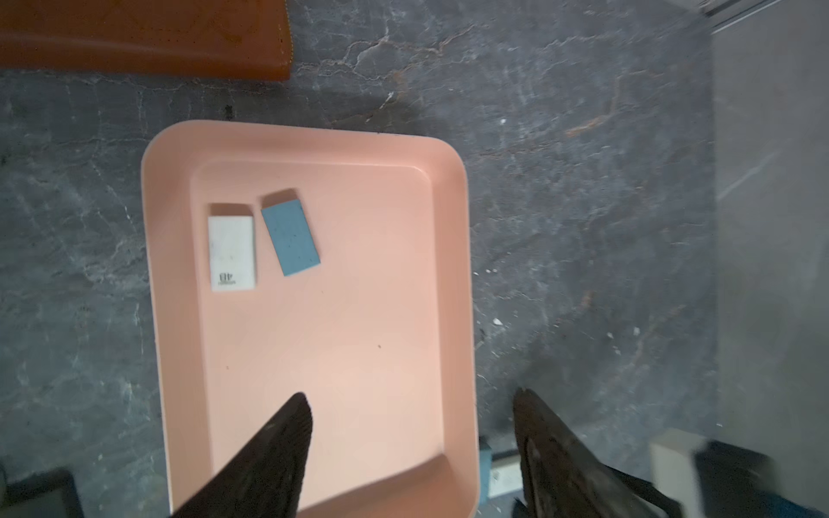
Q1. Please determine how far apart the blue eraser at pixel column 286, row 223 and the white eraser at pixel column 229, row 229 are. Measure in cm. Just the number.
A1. 3.3

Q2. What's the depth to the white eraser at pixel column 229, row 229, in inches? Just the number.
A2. 7.1

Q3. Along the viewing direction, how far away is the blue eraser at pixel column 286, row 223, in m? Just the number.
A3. 0.190

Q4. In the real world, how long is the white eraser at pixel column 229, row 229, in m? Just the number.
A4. 0.043

